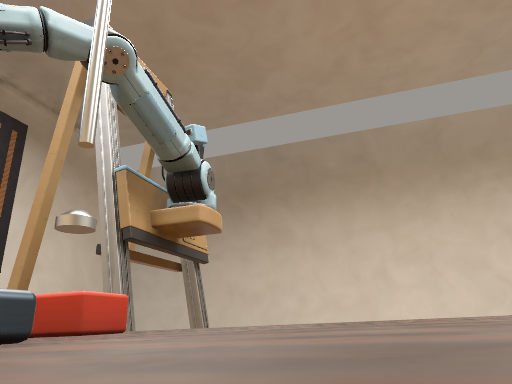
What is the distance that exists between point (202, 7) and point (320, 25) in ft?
3.415

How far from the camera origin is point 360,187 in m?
4.912

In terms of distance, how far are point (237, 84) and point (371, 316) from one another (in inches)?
123.20

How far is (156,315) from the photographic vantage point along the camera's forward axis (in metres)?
5.217

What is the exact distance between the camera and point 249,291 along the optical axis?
193.82 inches

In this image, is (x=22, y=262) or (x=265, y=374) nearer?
(x=265, y=374)

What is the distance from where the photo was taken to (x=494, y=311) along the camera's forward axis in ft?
13.240

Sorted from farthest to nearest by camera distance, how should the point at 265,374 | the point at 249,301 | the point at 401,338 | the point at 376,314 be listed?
the point at 249,301 > the point at 376,314 > the point at 401,338 > the point at 265,374

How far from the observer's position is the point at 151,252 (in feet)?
18.243

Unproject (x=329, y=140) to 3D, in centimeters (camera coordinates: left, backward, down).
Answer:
(-105.7, -525.8, -74.1)

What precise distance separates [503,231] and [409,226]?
101.0cm

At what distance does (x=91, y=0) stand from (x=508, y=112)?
4863 mm

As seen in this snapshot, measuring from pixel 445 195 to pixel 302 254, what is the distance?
6.360 feet

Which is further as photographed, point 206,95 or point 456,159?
point 456,159

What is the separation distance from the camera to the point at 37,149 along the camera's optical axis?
4.062 meters

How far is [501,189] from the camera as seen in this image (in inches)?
172.95

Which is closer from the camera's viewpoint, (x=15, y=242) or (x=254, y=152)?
(x=15, y=242)

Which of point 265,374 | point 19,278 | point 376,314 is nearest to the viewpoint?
point 265,374

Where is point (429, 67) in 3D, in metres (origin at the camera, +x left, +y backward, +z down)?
(-1.832, -3.860, -1.314)

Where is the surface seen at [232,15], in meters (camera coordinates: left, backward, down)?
(0.199, -3.098, -1.495)

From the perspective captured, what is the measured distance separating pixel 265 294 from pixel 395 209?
6.623 ft

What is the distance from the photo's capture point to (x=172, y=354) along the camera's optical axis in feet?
0.187

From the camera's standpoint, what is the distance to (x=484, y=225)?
4328mm
